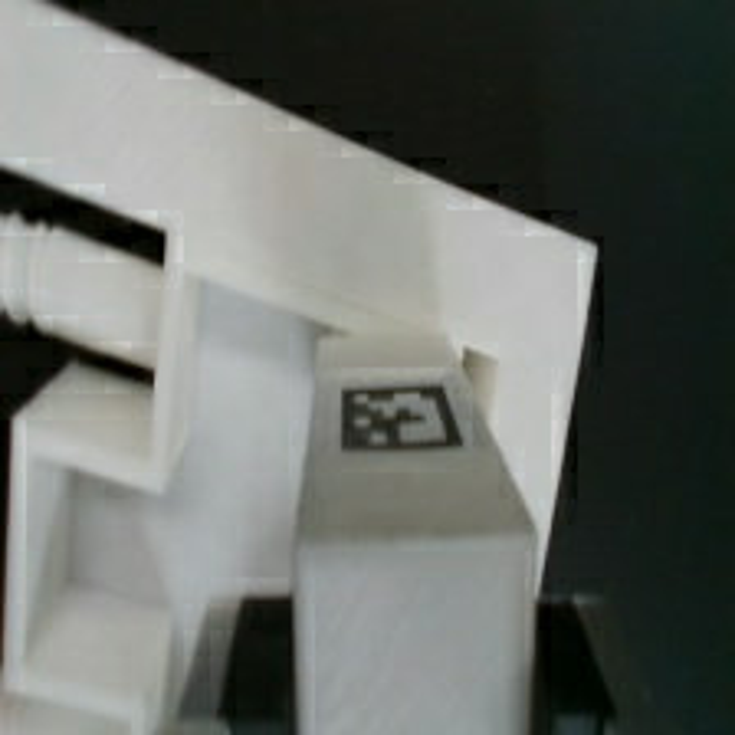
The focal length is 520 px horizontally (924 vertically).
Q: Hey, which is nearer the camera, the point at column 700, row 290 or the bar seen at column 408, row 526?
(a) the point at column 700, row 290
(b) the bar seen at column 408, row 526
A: b
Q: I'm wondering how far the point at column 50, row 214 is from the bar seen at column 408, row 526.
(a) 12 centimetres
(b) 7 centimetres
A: a
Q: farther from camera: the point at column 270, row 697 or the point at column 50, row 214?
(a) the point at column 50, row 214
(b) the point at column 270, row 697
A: a
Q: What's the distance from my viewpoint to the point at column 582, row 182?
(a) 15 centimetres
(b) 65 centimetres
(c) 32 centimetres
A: a
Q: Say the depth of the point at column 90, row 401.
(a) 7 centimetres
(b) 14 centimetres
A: b
